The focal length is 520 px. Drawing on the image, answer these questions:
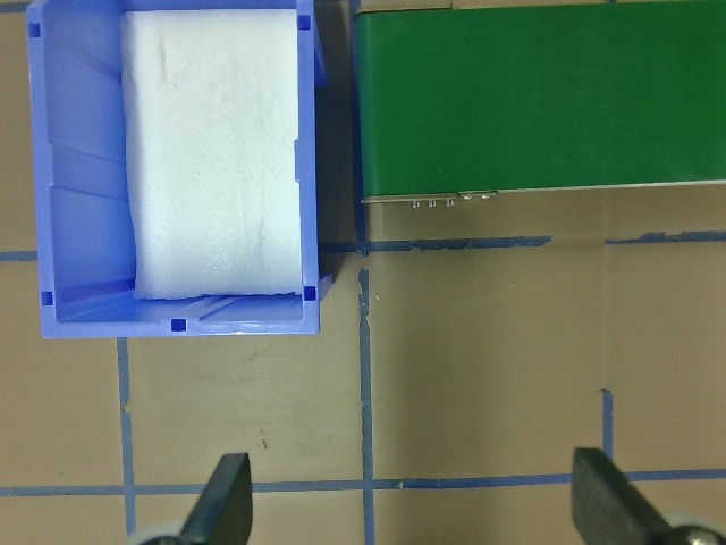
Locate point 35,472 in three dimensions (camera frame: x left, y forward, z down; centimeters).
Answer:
(33.5, 52.6, 20.3)

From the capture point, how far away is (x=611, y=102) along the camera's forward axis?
16.99 inches

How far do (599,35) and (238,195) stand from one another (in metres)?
0.33

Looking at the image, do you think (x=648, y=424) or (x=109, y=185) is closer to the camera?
(x=109, y=185)

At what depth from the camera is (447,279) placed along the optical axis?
0.51 m

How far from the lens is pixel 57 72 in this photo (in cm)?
38.5

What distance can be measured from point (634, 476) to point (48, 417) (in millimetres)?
590

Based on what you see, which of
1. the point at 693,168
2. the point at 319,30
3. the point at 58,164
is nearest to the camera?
the point at 58,164

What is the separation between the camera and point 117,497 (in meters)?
0.53

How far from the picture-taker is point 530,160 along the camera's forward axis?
0.43m

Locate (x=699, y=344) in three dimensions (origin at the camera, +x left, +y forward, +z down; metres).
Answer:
(-0.327, 0.516, 0.072)

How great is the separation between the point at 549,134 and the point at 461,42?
10.5cm

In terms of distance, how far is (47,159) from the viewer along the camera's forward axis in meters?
0.37

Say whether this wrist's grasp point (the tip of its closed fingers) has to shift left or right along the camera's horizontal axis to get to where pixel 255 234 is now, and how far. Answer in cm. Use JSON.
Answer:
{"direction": "left", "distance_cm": 11.3}

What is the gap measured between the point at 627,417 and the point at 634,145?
267 millimetres

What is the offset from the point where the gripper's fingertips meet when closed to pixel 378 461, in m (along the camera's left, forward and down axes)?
(0.001, 0.364, 0.131)

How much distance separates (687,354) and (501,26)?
361mm

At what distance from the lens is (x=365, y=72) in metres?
0.43

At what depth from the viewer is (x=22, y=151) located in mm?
504

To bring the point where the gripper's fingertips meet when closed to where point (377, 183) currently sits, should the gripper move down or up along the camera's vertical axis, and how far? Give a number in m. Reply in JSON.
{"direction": "up", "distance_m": 0.131}

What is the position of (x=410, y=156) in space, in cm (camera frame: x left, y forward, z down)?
(-3.5, 43.3, -9.5)

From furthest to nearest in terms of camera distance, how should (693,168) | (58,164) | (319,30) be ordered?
(319,30), (693,168), (58,164)

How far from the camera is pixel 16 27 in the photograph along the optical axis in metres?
0.50

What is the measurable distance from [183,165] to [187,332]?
0.572ft

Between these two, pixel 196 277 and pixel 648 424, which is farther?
pixel 648 424

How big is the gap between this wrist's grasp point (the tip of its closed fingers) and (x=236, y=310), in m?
0.28

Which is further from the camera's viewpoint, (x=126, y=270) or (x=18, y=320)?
(x=18, y=320)
